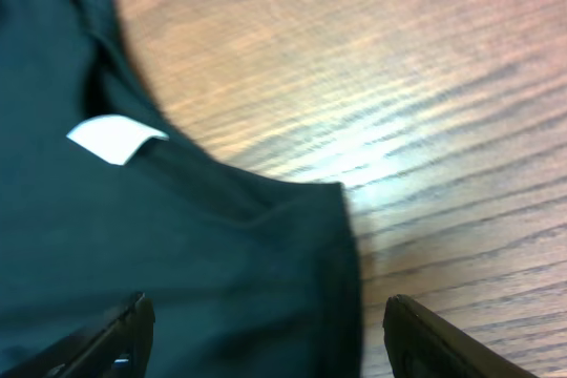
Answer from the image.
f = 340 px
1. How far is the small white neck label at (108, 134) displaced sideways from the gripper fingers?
Just about 7.4cm left.
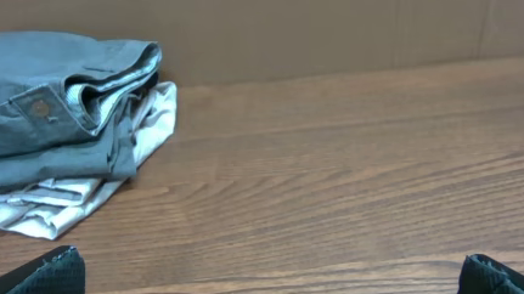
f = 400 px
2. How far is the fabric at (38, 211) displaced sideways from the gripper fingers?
Just about 21.2cm left.
